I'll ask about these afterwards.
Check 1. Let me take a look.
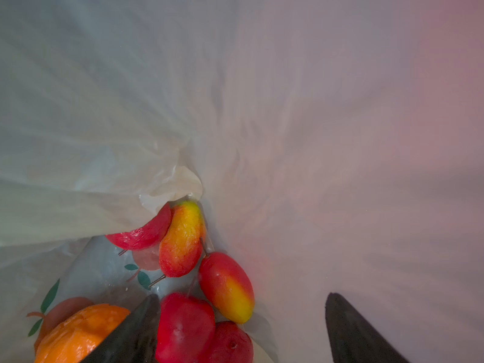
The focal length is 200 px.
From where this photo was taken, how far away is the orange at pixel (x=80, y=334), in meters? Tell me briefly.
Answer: 0.157 m, roughly.
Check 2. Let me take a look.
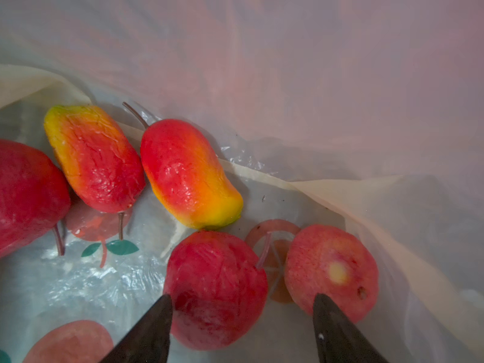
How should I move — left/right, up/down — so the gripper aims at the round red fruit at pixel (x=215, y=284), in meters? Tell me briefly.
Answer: 0.014 m to the left and 0.001 m up, roughly.
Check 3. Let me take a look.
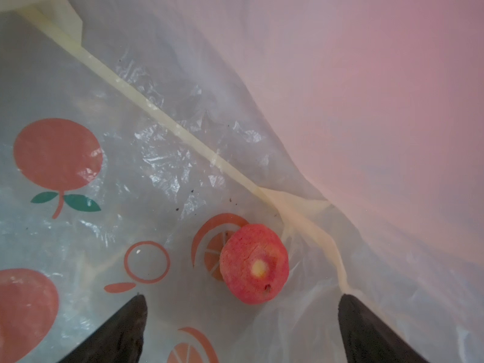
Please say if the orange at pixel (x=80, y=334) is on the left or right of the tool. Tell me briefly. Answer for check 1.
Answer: Left for the orange at pixel (x=80, y=334).
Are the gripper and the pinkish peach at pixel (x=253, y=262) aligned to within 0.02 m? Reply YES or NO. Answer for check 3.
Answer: NO
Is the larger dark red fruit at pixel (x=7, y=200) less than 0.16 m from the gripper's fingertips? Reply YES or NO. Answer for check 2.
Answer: YES
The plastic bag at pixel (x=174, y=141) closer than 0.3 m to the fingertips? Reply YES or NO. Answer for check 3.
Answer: YES
